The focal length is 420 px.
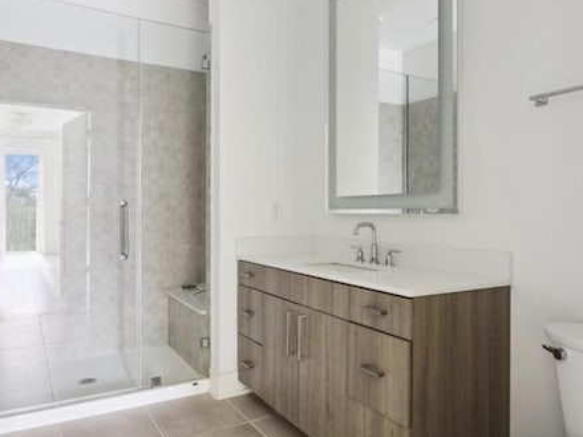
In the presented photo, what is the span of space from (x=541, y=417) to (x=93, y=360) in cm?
252

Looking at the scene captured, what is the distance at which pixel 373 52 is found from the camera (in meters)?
2.34

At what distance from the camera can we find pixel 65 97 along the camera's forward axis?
105 inches

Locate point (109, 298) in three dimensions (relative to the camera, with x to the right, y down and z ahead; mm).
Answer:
(-1313, 573, 2886)

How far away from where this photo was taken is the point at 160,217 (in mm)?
3072

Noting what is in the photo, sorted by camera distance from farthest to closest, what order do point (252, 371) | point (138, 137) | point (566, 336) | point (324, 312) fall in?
point (138, 137) → point (252, 371) → point (324, 312) → point (566, 336)

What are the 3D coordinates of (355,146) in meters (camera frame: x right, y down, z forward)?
(0.37, -0.43, 2.51)

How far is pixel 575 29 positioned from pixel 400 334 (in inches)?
48.4

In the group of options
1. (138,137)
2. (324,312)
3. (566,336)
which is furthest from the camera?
(138,137)

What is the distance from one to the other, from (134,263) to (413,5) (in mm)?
2386

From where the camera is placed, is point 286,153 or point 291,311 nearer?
point 291,311

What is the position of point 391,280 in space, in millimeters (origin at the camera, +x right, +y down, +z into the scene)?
(380, 241, 1693)

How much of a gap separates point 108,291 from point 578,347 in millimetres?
2652

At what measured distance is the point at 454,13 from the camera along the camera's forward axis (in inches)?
75.1

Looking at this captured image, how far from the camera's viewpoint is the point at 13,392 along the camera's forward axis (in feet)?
7.52

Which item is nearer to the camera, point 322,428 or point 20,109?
point 322,428

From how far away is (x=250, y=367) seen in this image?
8.02ft

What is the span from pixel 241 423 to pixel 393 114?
1827 millimetres

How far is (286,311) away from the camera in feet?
6.98

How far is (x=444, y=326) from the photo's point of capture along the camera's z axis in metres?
1.57

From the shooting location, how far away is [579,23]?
1.55 m

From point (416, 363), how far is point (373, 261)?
0.84 m
